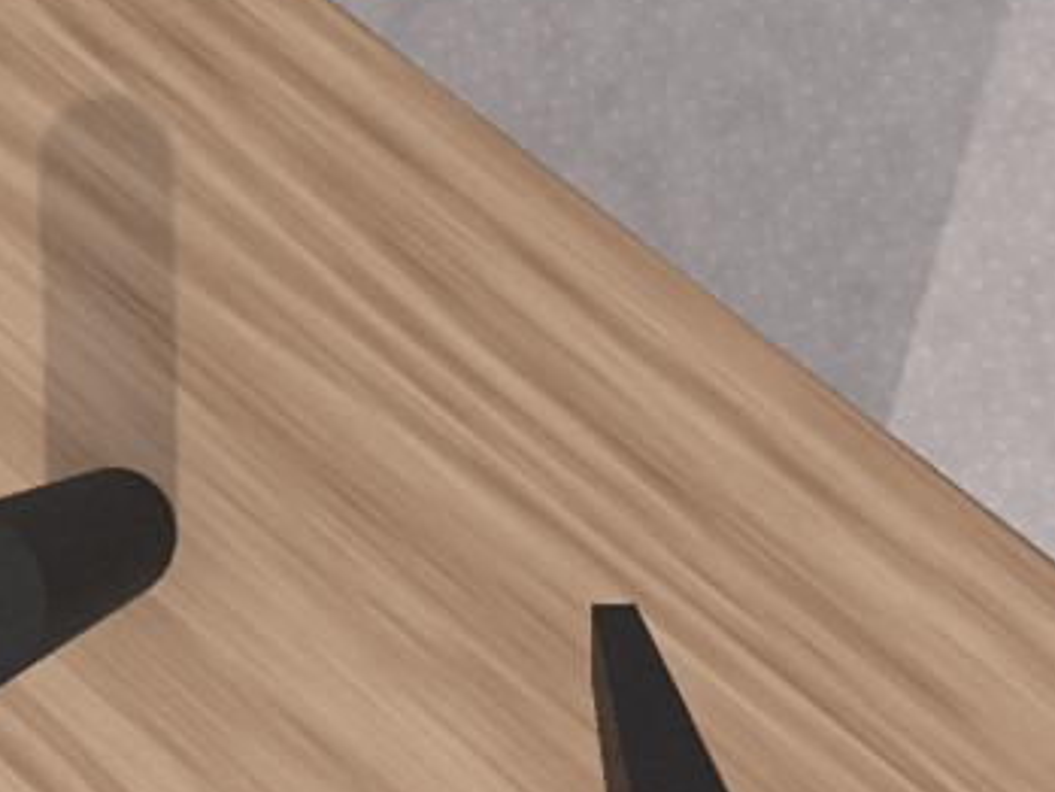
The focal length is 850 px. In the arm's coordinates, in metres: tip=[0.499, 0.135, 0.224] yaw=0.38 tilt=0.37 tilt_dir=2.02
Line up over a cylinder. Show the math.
Cylinder: pixel (28, 568)
Going straight down, the gripper lands at: (411, 474)
Gap right in the image: about -0.078 m
Gap up in the image: about -0.010 m
Image right, in the arm's axes = (cos(yaw), sin(yaw)) = (cos(0.38), sin(0.38)) = (0.929, 0.371)
Image up, in the arm's axes = (-sin(yaw), cos(yaw)) = (-0.371, 0.929)
Move = gap right * image right + gap up * image up = -0.078 * (0.929, 0.371) + (-0.010) * (-0.371, 0.929) = (-0.069, -0.038) m
Goal = tip + move = (0.499, 0.135) + (-0.069, -0.038) = (0.430, 0.097) m
Length of the move = sqrt((-0.069)^2 + (-0.038)^2) = 0.079 m
Lined up already (within 0.02 m)? 0.079 >= 0.02, so no
